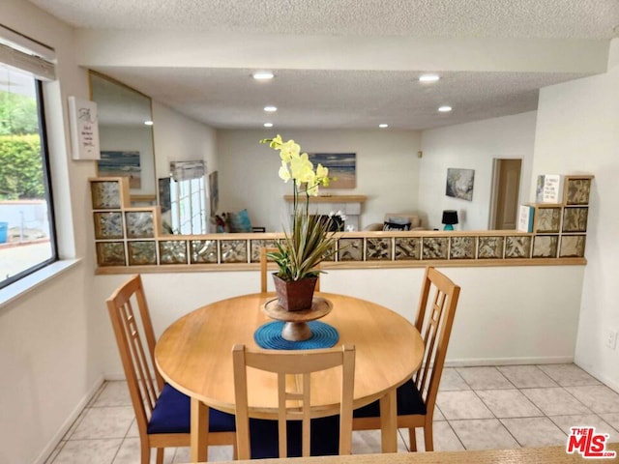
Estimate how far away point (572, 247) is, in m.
2.896
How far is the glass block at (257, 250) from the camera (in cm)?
273.0
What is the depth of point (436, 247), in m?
2.842
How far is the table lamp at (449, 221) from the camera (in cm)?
594.5
